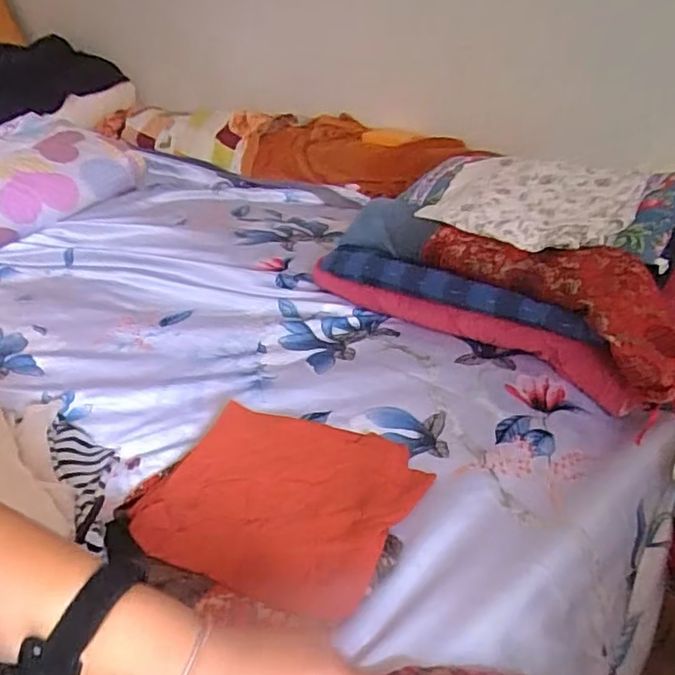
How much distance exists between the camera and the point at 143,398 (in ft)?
2.745

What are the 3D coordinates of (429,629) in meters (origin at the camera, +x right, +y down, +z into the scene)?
(0.078, 0.247, 0.512)

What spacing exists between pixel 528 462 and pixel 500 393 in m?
0.102

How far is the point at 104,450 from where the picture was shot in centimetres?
75.4

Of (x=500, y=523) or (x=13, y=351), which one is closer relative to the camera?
(x=500, y=523)

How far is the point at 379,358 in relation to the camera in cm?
82.8

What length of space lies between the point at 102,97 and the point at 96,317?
1005mm

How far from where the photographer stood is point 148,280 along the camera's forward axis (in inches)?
43.49

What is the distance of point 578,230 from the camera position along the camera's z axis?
2.531ft

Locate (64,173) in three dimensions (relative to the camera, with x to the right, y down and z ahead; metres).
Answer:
(-0.633, -0.380, 1.405)

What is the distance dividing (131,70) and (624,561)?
1757 millimetres

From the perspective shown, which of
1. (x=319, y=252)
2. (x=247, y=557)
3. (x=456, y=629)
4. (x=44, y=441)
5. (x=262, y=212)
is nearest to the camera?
(x=456, y=629)

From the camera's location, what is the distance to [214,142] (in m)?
1.588

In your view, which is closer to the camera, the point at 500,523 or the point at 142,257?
the point at 500,523

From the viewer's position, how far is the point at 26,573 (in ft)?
1.091

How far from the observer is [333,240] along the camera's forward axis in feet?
3.740

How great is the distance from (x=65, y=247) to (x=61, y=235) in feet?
0.273

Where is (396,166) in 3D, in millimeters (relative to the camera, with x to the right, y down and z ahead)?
(127, -368, 1307)

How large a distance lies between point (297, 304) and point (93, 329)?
0.329m

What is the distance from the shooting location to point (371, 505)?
23.41 inches

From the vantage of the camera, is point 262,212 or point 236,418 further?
point 262,212

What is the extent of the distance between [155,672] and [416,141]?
1.175 m

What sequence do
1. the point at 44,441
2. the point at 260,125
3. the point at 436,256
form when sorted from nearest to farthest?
the point at 44,441 < the point at 436,256 < the point at 260,125
